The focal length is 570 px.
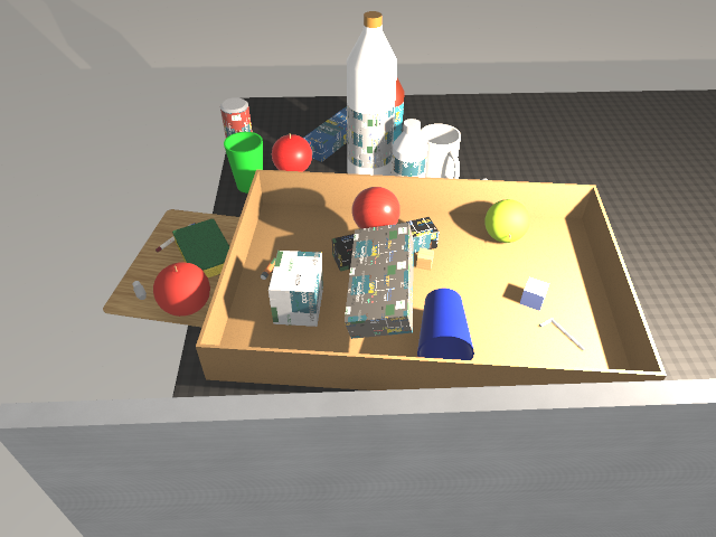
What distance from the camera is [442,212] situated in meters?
1.059

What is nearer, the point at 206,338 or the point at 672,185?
the point at 206,338

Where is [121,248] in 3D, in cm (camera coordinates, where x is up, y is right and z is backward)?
(6.4, -77.6, -187.3)

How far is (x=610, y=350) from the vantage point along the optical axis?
833mm

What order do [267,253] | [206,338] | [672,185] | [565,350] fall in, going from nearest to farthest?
[206,338] → [565,350] → [267,253] → [672,185]

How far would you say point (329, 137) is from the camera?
3.840ft

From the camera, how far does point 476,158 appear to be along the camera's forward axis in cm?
119.0

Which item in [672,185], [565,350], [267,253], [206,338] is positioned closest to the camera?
[206,338]

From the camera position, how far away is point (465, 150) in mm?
1211

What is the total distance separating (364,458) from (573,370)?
0.387m

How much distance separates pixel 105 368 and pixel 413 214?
0.989m

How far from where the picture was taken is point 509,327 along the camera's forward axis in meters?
0.863

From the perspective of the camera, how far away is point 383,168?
3.616 ft

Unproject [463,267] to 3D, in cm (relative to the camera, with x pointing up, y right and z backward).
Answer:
(0.1, 17.6, -95.4)

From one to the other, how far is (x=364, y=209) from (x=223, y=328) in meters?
0.283

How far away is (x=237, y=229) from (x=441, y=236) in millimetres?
353

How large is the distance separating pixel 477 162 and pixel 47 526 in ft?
3.959

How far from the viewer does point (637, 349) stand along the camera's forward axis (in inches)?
31.16

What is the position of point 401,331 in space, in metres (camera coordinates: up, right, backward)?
(-0.086, 0.059, -0.779)

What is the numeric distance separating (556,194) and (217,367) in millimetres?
650

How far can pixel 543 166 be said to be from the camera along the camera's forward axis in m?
1.171

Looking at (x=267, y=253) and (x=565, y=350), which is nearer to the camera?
(x=565, y=350)
